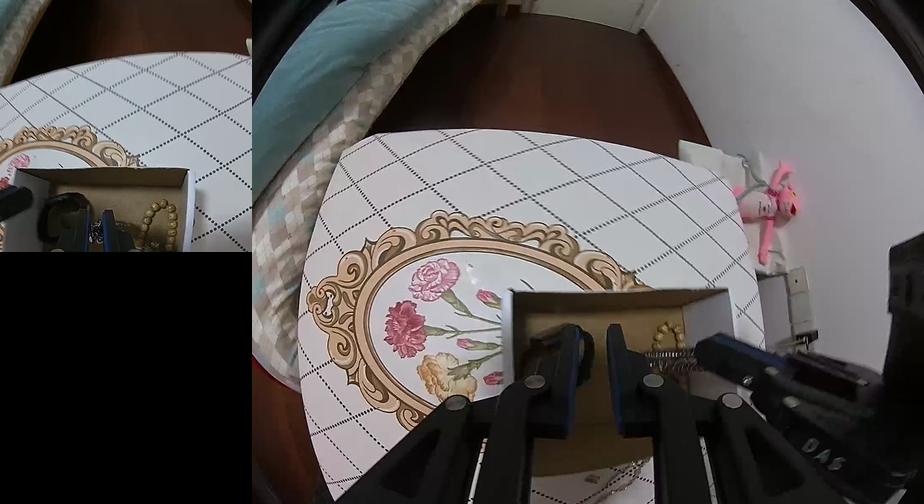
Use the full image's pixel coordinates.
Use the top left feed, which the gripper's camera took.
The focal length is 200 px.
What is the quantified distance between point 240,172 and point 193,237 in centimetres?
9.2

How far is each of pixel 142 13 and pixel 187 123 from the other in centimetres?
111.4

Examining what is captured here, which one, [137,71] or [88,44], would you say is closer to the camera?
[137,71]

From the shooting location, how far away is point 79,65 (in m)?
0.331

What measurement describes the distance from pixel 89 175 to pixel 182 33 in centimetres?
100.4

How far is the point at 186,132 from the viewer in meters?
0.235

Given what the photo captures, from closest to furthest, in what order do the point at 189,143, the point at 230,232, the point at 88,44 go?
the point at 230,232, the point at 189,143, the point at 88,44

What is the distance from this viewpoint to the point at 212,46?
87.9cm

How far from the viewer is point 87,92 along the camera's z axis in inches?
11.79

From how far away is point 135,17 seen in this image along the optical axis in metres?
1.094

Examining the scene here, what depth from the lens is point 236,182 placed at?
0.194 meters

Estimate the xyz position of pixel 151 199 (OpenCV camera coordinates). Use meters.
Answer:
(0.030, 0.080, 0.207)

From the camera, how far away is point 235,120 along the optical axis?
0.226 m

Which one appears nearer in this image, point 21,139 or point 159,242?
point 159,242

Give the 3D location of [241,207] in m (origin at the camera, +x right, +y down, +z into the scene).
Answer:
(0.134, 0.082, 0.180)

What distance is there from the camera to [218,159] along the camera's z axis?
21.1cm

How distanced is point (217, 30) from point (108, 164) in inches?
41.35

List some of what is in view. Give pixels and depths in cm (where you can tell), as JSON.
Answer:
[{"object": "dark fine-link chain", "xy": [95, 231]}, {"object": "tabletop", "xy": [160, 102], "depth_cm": 26.1}, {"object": "bead bracelet", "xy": [163, 223]}, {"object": "box", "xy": [106, 175], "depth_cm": 18.4}]
